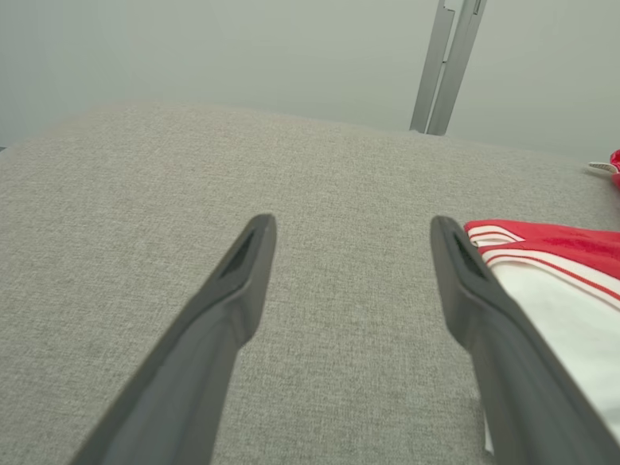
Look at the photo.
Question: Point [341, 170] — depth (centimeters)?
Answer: Point [341, 170] lies at roughly 34.4 cm from the camera.

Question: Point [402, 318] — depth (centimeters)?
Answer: Point [402, 318] lies at roughly 22.4 cm from the camera.

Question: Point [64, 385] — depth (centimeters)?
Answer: Point [64, 385] lies at roughly 19.0 cm from the camera.

